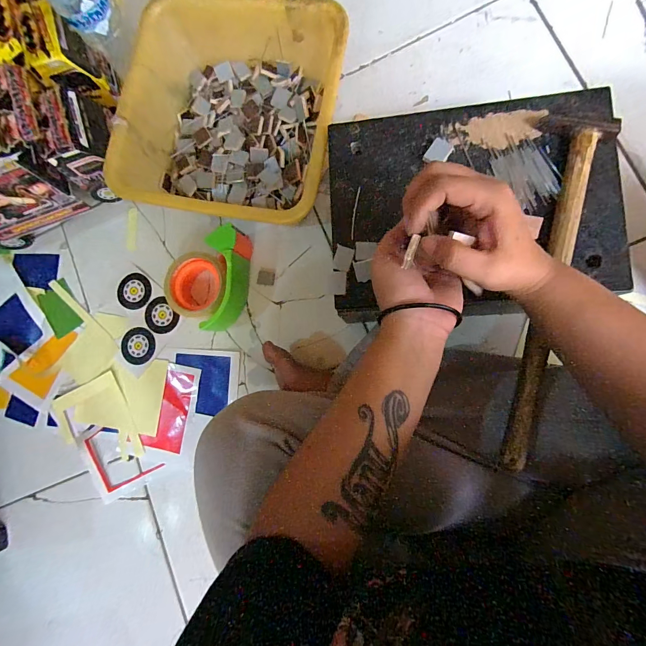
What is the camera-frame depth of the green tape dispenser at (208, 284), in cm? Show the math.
Edge pixels: (221, 225), (220, 331)
True size parallel to the image plane ≈ 15.3 cm
Size in pixels = √((221 - 220)² + (331 - 225)²) = 106 px
Focal length ≈ 340 px
Distance = focal length × true size / size in pixels = 340 × 15.3 / 106 = 49.1 cm
